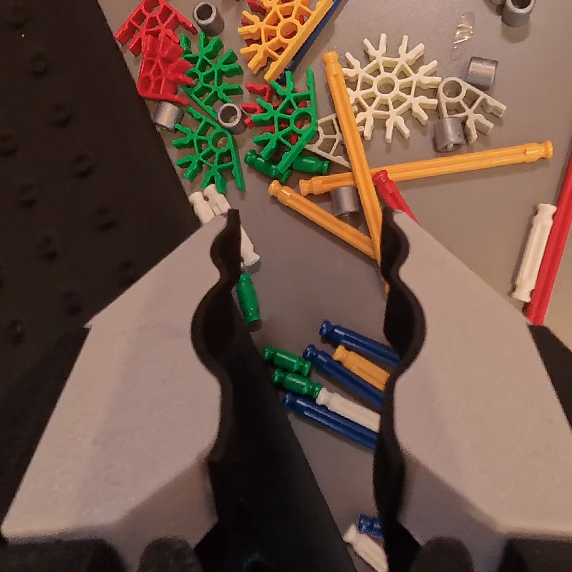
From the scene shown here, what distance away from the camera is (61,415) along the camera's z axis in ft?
0.255

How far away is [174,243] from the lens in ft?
0.623

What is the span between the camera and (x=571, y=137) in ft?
0.572

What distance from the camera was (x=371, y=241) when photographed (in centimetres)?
18.3

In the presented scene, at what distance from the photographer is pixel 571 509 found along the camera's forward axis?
0.064m

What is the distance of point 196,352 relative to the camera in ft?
0.290

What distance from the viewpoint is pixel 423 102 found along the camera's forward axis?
0.592ft

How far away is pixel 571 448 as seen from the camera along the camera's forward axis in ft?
0.233
